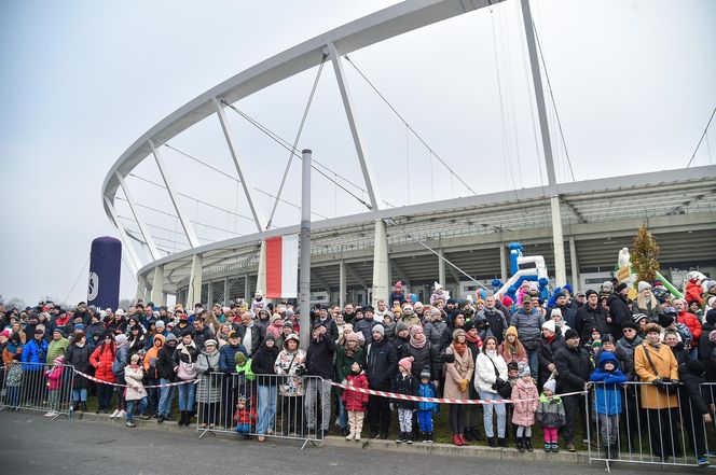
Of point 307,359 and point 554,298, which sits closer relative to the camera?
point 307,359

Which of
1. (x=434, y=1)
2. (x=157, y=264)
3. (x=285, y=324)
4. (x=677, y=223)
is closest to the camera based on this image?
(x=285, y=324)

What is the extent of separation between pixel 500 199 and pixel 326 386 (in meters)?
12.4

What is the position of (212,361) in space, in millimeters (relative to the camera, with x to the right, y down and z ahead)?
(-2512, 2148, 8859)

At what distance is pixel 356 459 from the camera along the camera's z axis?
688 cm

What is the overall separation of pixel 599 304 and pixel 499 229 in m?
20.9

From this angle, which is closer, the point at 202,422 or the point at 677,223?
the point at 202,422

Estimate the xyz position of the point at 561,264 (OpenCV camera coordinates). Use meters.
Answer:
(6.56, 0.87, 16.50)

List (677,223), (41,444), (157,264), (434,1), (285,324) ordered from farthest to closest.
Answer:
(157,264), (677,223), (434,1), (285,324), (41,444)

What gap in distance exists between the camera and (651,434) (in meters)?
6.47

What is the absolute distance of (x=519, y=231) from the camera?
28.7m

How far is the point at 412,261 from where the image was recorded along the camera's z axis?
35.3m

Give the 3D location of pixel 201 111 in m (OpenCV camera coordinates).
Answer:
(-8.39, -6.74, 27.34)

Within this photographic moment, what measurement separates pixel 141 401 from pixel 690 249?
28.6m

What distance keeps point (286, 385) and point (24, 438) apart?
13.4 ft

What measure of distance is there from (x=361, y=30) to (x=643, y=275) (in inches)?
534

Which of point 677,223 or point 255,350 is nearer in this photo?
point 255,350

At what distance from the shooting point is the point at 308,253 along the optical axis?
27.8ft

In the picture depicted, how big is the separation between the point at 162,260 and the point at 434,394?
97.8 feet

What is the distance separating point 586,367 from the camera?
7074 millimetres

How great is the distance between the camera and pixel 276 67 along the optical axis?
74.8 feet

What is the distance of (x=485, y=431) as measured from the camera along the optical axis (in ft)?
24.1

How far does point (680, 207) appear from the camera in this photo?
22797 mm
